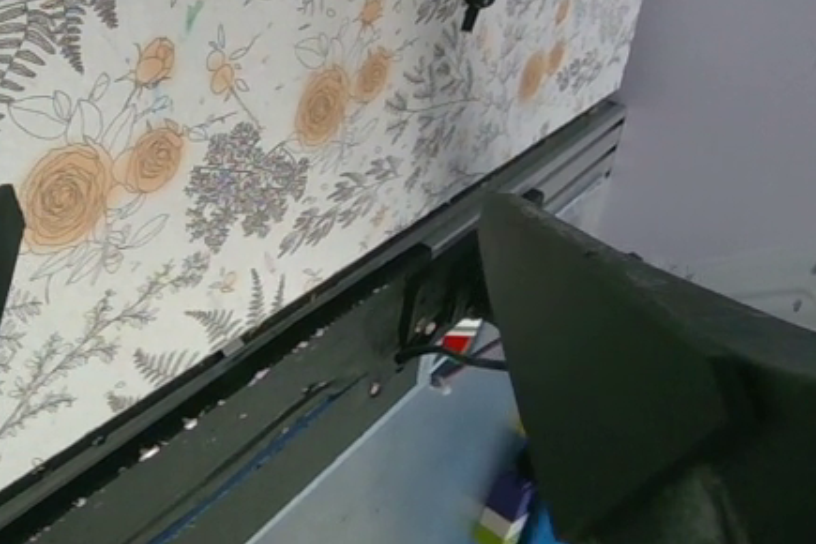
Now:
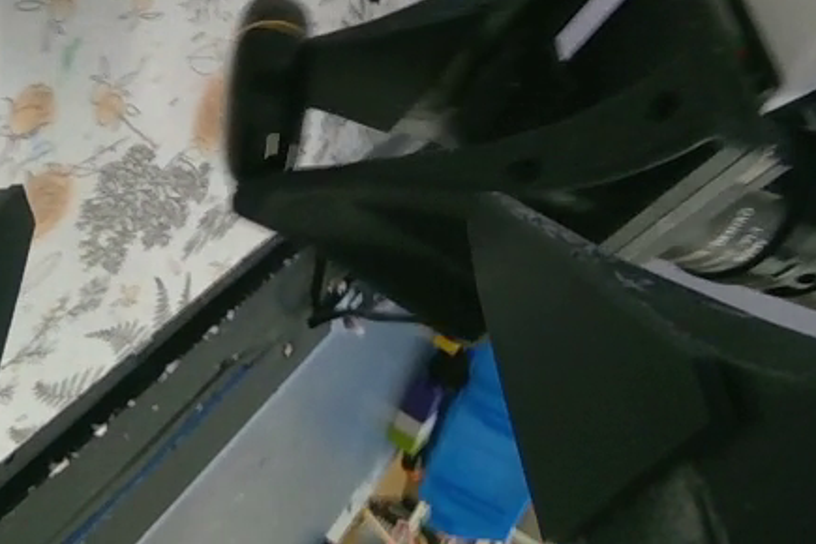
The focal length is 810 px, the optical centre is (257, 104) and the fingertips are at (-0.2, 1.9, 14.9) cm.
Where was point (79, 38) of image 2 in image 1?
[201, 2]
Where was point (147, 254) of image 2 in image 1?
[246, 240]
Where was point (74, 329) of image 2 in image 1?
[175, 301]
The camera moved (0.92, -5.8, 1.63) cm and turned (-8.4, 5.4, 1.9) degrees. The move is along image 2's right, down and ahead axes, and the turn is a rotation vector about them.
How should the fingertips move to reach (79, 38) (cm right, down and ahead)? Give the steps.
In image 1: (201, 2)
Lens distortion: small
Without the rotation = (201, 2) rotated by (8.4, -5.4, -1.9) degrees = (115, -120)
Shift in y = -120 - 38 = -158 px
Pixels from centre = -120 - 104 = -224 px
Depth = (focal length · move down - pixels from centre · move ahead) / shift = (810 · (-5.8) - (-224) · 1.63) / (-158) = (-4698 - (-365.12)) / (-158) = -4332.88 / (-158) = 27.4 cm
Right of the camera = (x - centre x) · depth / focal length = (79 - 257) · 27.4 / 810 = -6.0 cm
Down from the camera = (y - centre y) · depth / focal length = (38 - 104) · 27.4 / 810 = -2.2 cm
From the fingertips = (right, down, depth) - fingertips = (-6.0, -2.2, 27.4) - (-0.2, 1.9, 14.9) = (-5.8, -4.1, 12.5) cm
Between the fingers? no
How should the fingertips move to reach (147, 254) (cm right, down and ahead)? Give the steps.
In image 1: (246, 240)
Lens distortion: small
Without the rotation = (246, 240) rotated by (8.4, -5.4, -1.9) degrees = (172, 122)
Shift in y = 122 - 254 = -132 px
Pixels from centre = 122 - 104 = 18 px
Depth = (focal length · move down - pixels from centre · move ahead) / shift = (810 · (-5.8) - 18 · 1.63) / (-132) = (-4698 - 29.34) / (-132) = -4727.34 / (-132) = 35.8 cm
Right of the camera = (x - centre x) · depth / focal length = (147 - 257) · 35.8 / 810 = -4.9 cm
Down from the camera = (y - centre y) · depth / focal length = (254 - 104) · 35.8 / 810 = 6.6 cm
From the fingertips = (right, down, depth) - fingertips = (-4.9, 6.6, 35.8) - (-0.2, 1.9, 14.9) = (-4.7, 4.7, 20.9) cm
Between the fingers? no
